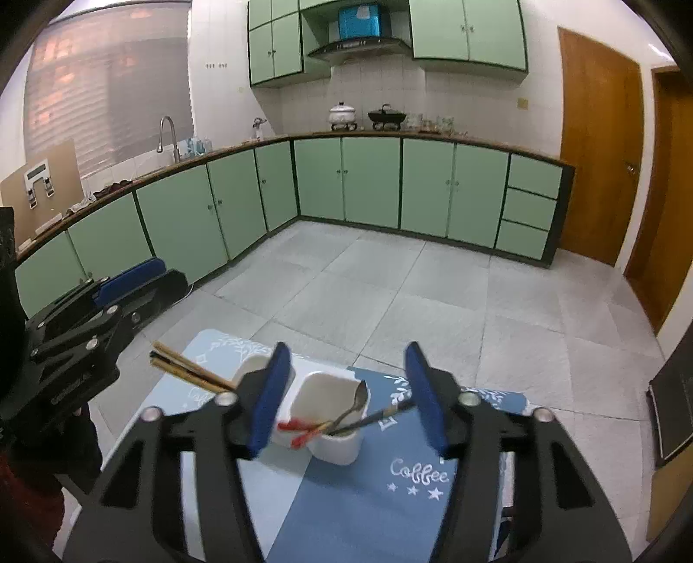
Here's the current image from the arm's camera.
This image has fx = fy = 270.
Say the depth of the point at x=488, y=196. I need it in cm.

151.8 centimeters, roughly.

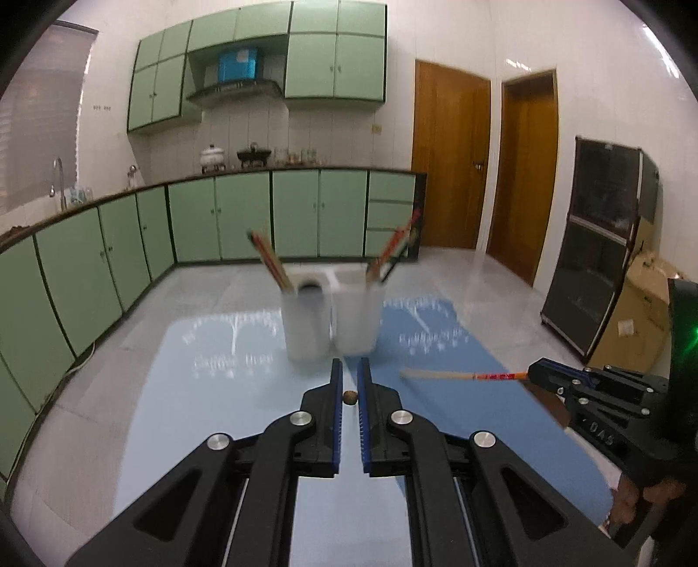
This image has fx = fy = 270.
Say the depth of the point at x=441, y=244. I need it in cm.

277.4 centimeters, roughly.

